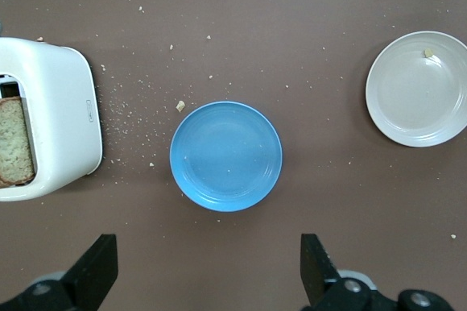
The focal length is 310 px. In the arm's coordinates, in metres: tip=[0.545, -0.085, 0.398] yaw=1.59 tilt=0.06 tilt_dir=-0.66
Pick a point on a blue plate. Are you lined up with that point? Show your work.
Blue plate: pixel (225, 151)
Going straight down, the gripper lands at: (232, 128)
Gap right in the image ≈ -0.013 m
Gap up in the image ≈ -0.042 m
Image right, in the arm's axes = (cos(yaw), sin(yaw)) = (cos(1.59), sin(1.59)) = (-0.019, 1.000)
Image up, in the arm's axes = (-sin(yaw), cos(yaw)) = (-1.000, -0.019)
Move = gap right × image right + gap up × image up = -0.013 × (-0.019, 1.000) + (-0.042) × (-1.000, -0.019) = (0.042, -0.012) m
Goal = tip + move = (0.545, -0.085) + (0.042, -0.012) = (0.587, -0.097) m
Distance to move = √(0.042² + (-0.012)²) = 0.044 m
Lined up (within 0.02 m)? 0.044 ≥ 0.02, so no
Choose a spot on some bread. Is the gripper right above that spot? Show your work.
Bread: pixel (0, 157)
Going straight down, the gripper lands at: (232, 128)
Gap right in the image ≈ -0.266 m
Gap up in the image ≈ 0.000 m
Image right, in the arm's axes = (cos(yaw), sin(yaw)) = (cos(1.59), sin(1.59)) = (-0.019, 1.000)
Image up, in the arm's axes = (-sin(yaw), cos(yaw)) = (-1.000, -0.019)
Move = gap right × image right + gap up × image up = -0.266 × (-0.019, 1.000) + 0.000 × (-1.000, -0.019) = (0.005, -0.266) m
Goal = tip + move = (0.545, -0.085) + (0.005, -0.266) = (0.550, -0.351) m
Distance to move = √(0.005² + (-0.266)²) = 0.266 m
Lined up (within 0.02 m)? 0.266 ≥ 0.02, so no
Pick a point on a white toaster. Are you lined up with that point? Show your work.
White toaster: pixel (51, 76)
Going straight down, the gripper lands at: (232, 128)
Gap right in the image ≈ -0.245 m
Gap up in the image ≈ 0.094 m
Image right, in the arm's axes = (cos(yaw), sin(yaw)) = (cos(1.59), sin(1.59)) = (-0.019, 1.000)
Image up, in the arm's axes = (-sin(yaw), cos(yaw)) = (-1.000, -0.019)
Move = gap right × image right + gap up × image up = -0.245 × (-0.019, 1.000) + 0.094 × (-1.000, -0.019) = (-0.089, -0.247) m
Goal = tip + move = (0.545, -0.085) + (-0.089, -0.247) = (0.456, -0.332) m
Distance to move = √((-0.089)² + (-0.247)²) = 0.263 m
Lined up (within 0.02 m)? 0.263 ≥ 0.02, so no
